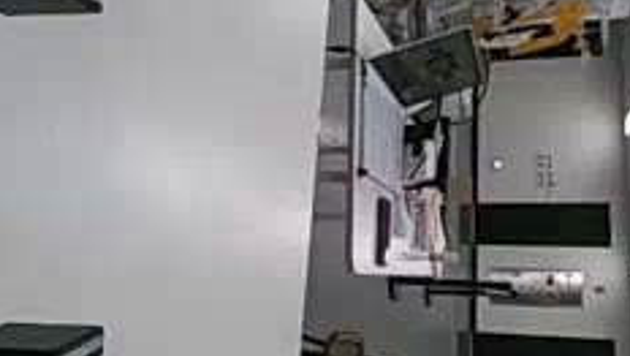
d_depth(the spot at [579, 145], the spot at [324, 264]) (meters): 4.31
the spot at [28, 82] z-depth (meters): 0.32
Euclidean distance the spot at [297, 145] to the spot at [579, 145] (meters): 7.83
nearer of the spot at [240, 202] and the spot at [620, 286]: spot at [240, 202]
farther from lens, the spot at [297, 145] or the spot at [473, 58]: spot at [473, 58]
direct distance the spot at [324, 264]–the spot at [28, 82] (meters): 3.02
